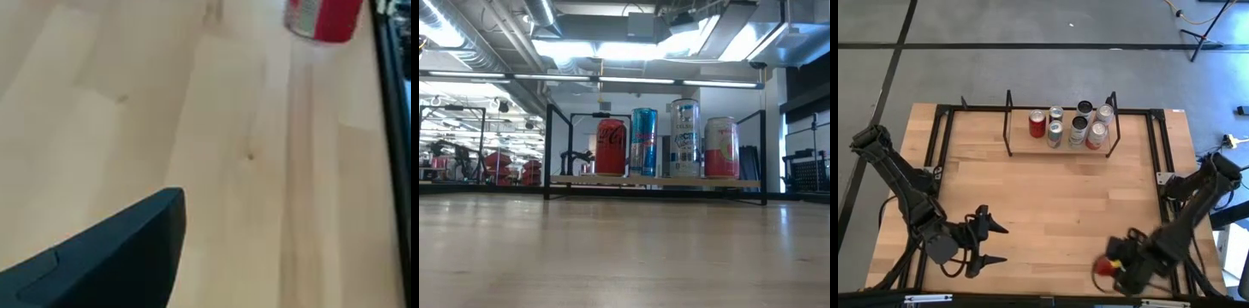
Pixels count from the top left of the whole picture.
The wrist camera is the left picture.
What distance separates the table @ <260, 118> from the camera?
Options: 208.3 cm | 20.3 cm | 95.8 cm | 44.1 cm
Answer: 44.1 cm
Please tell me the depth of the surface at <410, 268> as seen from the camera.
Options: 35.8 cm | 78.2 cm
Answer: 35.8 cm
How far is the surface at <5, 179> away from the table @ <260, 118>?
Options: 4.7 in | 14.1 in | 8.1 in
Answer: 8.1 in
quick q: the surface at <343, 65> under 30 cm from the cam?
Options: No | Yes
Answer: No
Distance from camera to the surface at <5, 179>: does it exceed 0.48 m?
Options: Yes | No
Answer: No
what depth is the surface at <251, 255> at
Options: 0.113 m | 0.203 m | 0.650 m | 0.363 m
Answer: 0.363 m
